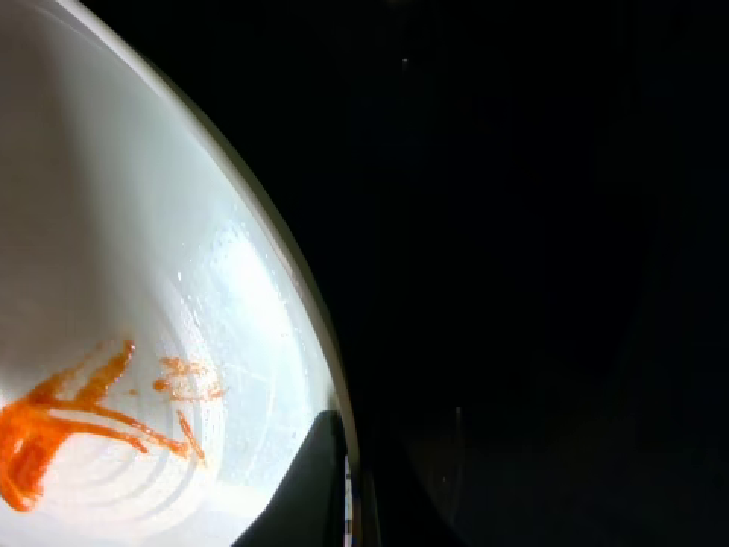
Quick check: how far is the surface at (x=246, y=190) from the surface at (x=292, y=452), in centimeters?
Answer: 5.6 centimeters
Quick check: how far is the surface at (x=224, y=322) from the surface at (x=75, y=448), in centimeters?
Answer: 6.1 centimeters
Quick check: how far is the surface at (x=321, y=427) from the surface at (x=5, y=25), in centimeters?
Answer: 8.7 centimeters
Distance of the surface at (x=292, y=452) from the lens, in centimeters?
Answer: 10.3 centimeters
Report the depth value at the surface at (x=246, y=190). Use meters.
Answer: 0.081 meters
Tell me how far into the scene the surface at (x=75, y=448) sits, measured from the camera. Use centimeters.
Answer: 11.9 centimeters
